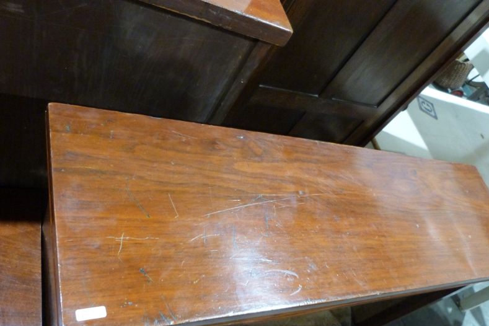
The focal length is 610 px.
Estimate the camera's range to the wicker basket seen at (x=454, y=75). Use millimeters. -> ~2773 millimeters.
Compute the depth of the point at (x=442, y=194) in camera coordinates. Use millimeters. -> ~1461 millimeters.
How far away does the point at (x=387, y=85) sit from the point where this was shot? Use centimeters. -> ~182.6 centimeters.
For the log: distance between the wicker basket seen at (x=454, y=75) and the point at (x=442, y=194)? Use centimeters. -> ~148.7 centimeters.
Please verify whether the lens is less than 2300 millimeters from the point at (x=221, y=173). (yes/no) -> Yes.
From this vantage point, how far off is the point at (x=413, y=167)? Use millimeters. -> ~1457 millimeters.
